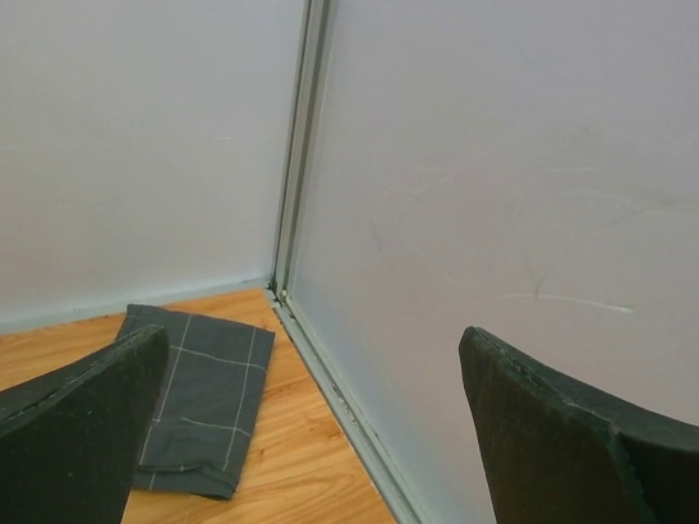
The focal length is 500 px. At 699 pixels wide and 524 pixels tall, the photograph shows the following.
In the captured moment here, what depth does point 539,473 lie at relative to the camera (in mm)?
95

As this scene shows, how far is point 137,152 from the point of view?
23.67 inches

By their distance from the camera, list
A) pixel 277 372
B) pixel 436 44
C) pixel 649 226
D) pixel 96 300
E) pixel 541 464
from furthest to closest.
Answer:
1. pixel 96 300
2. pixel 277 372
3. pixel 436 44
4. pixel 649 226
5. pixel 541 464

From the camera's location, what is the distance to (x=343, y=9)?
57.1 centimetres

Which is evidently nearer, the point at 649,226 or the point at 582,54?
the point at 649,226

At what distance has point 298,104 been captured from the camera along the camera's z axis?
25.51 inches

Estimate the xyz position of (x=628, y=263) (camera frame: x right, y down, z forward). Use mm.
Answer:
(181, 1, 326)

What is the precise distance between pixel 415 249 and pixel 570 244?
7.19 inches

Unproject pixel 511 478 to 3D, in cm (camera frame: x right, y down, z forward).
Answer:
(3.6, 4.8, 11.0)

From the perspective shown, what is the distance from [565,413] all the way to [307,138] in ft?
2.050

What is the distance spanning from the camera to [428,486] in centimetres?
55.5

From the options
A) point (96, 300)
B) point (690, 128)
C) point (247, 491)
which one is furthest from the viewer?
point (96, 300)

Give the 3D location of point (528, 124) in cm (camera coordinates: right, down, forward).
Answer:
(13.4, -10.3, 37.9)

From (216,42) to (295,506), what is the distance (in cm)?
52.2

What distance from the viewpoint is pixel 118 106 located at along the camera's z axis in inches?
22.09

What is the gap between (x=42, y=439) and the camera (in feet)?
0.279

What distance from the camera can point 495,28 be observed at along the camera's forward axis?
39.3 cm

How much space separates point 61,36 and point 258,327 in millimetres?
401

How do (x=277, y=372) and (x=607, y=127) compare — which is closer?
(x=607, y=127)

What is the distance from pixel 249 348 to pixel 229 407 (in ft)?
0.315

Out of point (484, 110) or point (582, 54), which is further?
point (484, 110)

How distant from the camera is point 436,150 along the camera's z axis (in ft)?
1.545

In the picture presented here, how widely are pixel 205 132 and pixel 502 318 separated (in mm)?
431
